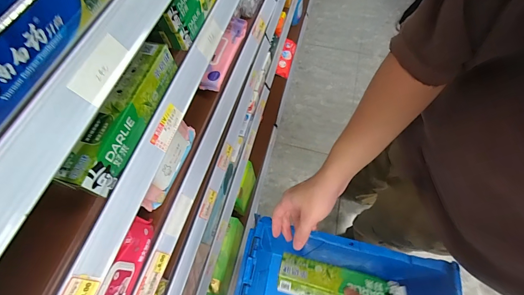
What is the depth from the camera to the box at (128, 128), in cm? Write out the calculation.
Edge pixels: (162, 44), (82, 188)
True span across the line of sight ≈ 20.3 cm
Span in pixels = √((162 - 82)² + (188 - 44)²) = 165 px
Focal length ≈ 280 px
Distance from the camera = focal length · true span / span in pixels = 280 · 20.3 / 165 = 34.4 cm
